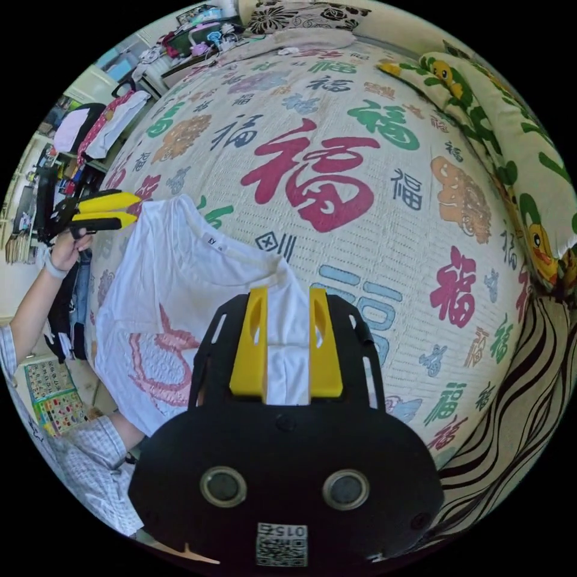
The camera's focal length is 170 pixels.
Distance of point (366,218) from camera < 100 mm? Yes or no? no
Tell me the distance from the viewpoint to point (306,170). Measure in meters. Point (306,170) sits about 0.211 m away.
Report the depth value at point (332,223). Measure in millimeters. I'd say 209 mm.
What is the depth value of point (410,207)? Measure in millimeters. Roughly 195 mm.
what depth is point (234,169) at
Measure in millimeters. The camera is 225 mm from point (234,169).
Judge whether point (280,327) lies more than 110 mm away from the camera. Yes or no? yes
